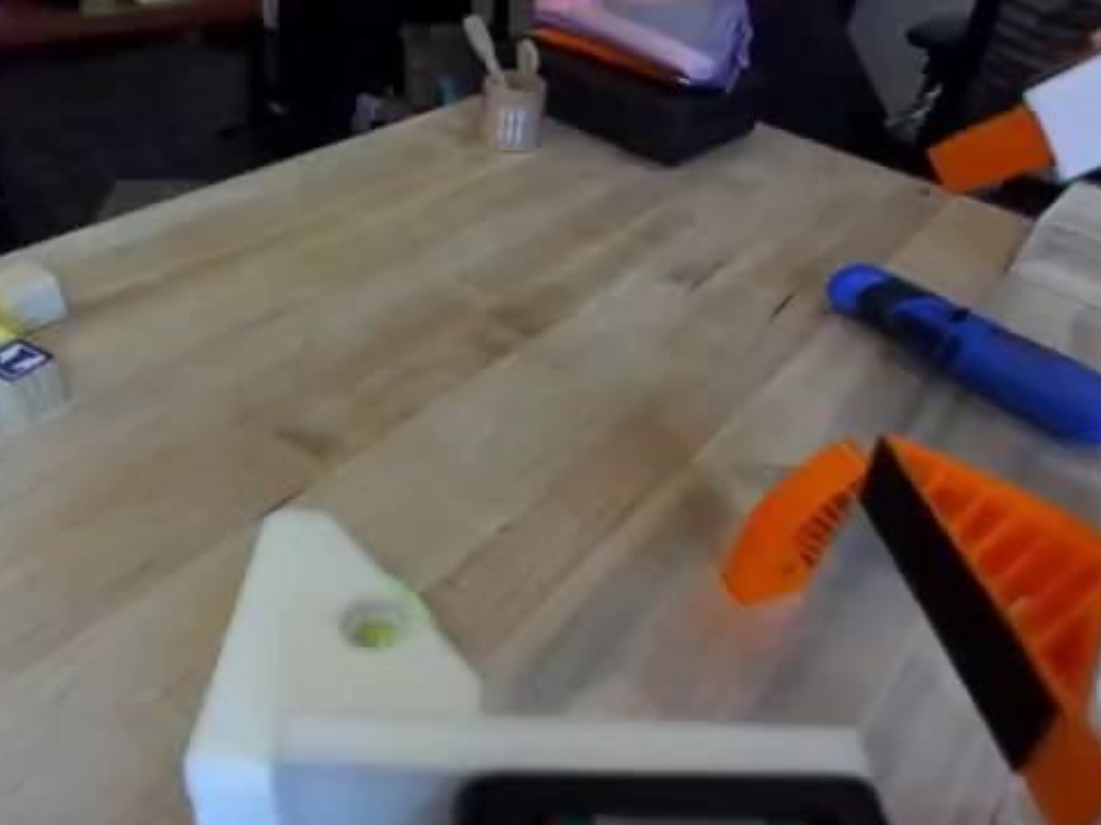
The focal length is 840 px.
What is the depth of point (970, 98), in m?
1.57
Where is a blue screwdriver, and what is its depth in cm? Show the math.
Position in the image: (1044, 384)
Edge pixels: (981, 397), (1013, 332)
Apparent size = sqrt((1013 - 981)^2 + (397 - 332)^2) = 72 px
Physical size ≈ 4.5 cm
Distance = focal length * physical size / apparent size = 840 * 4.5 / 72 = 52.5 cm
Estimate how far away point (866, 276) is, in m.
0.60
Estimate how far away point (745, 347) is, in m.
0.58
